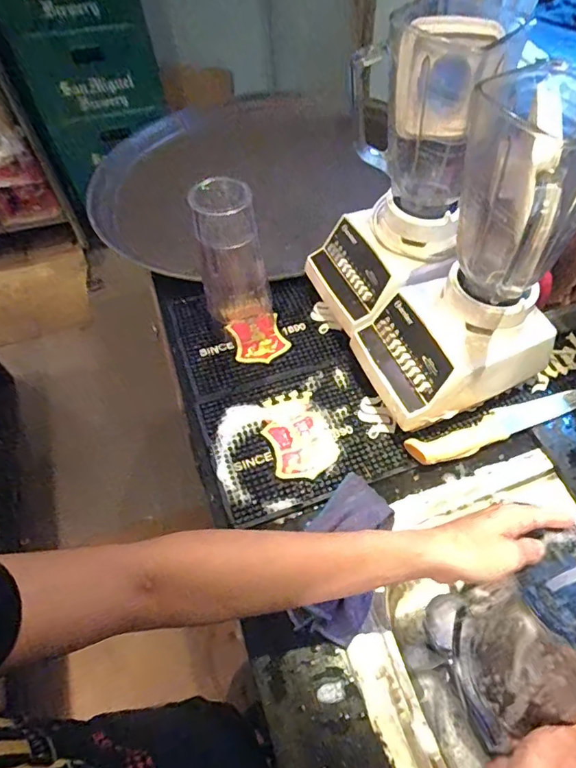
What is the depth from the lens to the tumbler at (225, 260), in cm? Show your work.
Edges: (214, 176), (241, 321)
Actual size across the line of sight ~ 19.2 cm
Apparent size = sqrt((241 - 214)**2 + (321 - 176)**2) = 147 px
Focal length ~ 490 px
Depth = focal length * actual size / apparent size = 490 * 19.2 / 147 = 64.0 cm
